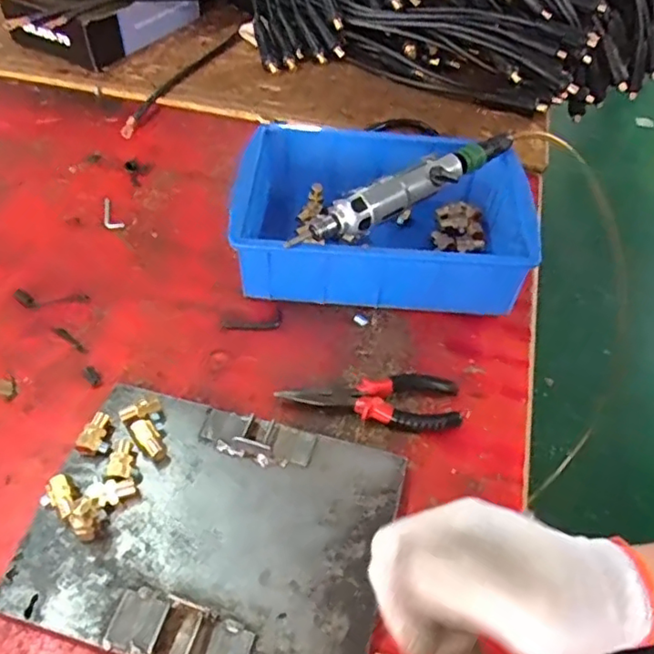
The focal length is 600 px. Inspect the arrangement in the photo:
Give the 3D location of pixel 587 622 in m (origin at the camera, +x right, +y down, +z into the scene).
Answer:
(0.117, 0.133, 0.270)

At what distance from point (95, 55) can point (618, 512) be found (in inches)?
49.70

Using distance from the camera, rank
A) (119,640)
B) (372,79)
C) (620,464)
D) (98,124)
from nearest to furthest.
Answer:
(119,640)
(98,124)
(372,79)
(620,464)

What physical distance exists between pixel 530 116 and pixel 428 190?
1.171ft

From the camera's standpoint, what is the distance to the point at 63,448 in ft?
1.622

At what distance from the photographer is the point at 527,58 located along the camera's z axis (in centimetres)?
85.2

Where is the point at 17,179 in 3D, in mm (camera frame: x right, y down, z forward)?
(-371, -177, 719)

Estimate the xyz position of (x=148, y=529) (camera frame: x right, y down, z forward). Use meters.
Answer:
(-0.130, 0.148, 0.439)

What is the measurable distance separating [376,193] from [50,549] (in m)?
0.398

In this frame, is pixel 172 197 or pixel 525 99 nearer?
pixel 172 197

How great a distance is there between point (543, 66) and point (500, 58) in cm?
6.1

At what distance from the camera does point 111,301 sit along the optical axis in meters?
0.600

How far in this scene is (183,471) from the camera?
1.538 ft

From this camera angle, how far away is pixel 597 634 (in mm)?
274

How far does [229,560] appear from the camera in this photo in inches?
16.88

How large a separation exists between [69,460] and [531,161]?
656 mm

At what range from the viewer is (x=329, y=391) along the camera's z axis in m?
0.524

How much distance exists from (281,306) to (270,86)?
1.394ft

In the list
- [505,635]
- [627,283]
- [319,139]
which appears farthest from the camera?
[627,283]

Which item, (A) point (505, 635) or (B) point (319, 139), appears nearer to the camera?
(A) point (505, 635)

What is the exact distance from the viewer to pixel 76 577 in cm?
41.4

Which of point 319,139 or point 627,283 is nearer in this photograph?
point 319,139

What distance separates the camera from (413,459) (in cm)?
50.1
